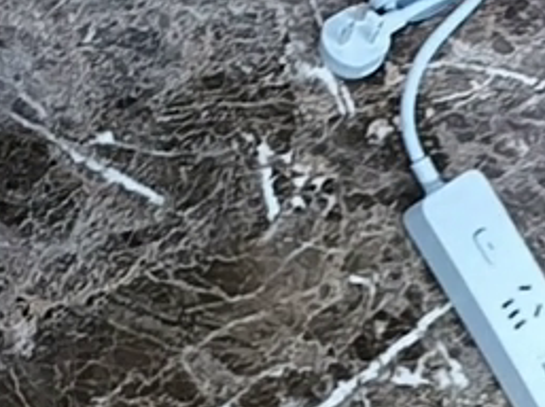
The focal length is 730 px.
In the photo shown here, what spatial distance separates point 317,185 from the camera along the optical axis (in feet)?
1.206

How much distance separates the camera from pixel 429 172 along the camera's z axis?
1.210 feet

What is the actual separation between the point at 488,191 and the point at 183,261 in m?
0.159

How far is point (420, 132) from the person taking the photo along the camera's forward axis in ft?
1.291

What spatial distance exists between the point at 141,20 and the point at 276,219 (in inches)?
4.86

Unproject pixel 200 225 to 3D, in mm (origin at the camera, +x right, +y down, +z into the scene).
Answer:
(-34, 10, 344)

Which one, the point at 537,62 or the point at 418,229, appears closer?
the point at 418,229

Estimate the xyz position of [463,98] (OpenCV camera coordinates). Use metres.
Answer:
(0.110, -0.061, 0.409)

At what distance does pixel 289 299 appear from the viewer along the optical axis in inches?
13.68

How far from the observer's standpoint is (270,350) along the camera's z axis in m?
0.338

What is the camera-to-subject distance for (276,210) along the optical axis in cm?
35.8

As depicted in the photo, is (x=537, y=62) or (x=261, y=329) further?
(x=537, y=62)

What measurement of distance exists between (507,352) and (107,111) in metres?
0.230

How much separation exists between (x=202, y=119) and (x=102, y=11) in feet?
0.252

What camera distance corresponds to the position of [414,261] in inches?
14.65

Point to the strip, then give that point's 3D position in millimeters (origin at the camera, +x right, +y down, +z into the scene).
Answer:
[522, 331], at (126, 64, 349)

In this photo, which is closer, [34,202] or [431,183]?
[34,202]

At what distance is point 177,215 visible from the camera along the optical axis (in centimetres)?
34.2
